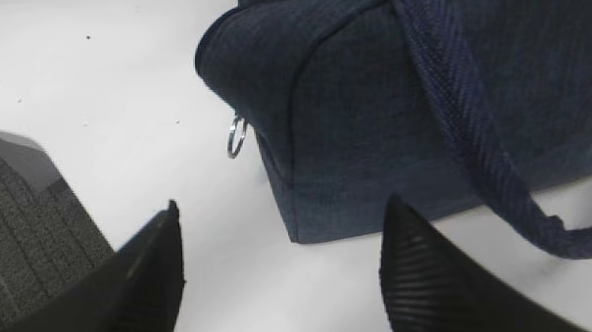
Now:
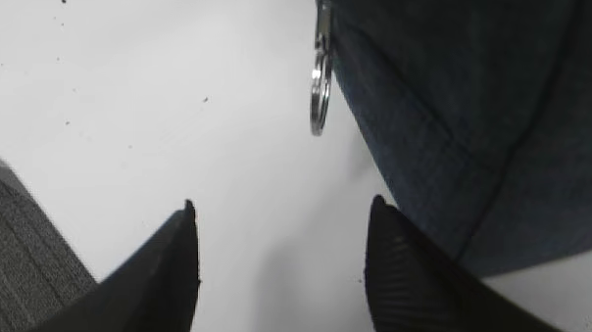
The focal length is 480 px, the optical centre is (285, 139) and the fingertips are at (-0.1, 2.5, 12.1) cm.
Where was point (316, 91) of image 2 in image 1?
[232, 136]
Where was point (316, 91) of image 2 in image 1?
[232, 136]
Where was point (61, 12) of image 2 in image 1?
[85, 44]
